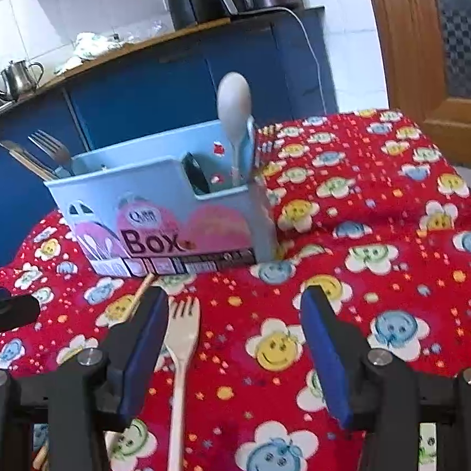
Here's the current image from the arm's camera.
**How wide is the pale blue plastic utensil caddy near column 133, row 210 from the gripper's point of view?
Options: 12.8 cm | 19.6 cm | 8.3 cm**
12.8 cm

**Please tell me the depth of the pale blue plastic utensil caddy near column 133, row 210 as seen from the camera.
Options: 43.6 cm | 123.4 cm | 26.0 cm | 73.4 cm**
26.0 cm

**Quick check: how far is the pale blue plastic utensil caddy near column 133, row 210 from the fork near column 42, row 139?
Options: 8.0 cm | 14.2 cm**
14.2 cm

